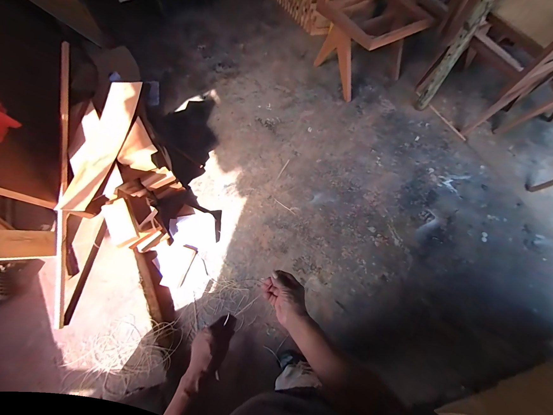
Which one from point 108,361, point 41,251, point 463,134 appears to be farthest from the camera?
point 463,134

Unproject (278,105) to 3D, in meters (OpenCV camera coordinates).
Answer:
(0.014, -0.712, 1.707)

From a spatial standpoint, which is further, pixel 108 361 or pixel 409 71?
pixel 409 71

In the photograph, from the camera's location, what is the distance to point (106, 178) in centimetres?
108.2

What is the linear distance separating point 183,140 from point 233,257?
2.653ft

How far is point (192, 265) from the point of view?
1.330 metres

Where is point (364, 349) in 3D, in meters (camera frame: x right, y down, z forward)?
(0.404, 0.651, 1.119)

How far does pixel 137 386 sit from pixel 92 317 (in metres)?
0.390

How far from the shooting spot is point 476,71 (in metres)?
1.699

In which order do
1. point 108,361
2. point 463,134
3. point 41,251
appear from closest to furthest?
point 108,361, point 41,251, point 463,134

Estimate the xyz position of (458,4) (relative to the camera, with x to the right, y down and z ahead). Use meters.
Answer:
(0.989, -1.102, 1.328)

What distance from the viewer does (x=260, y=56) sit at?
1887 mm

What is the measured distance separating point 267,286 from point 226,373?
86.4 cm

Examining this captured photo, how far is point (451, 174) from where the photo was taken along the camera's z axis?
4.817ft

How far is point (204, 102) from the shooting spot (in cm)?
175.5

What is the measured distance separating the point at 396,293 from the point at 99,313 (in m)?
1.444

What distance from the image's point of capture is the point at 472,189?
57.69 inches

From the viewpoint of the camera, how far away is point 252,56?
1.886 meters

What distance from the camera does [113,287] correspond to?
1.215 m

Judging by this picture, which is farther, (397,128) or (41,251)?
(397,128)

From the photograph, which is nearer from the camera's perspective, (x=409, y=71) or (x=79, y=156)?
(x=79, y=156)

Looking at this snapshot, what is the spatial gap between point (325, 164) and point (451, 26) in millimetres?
1047

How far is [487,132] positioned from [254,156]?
5.120 feet
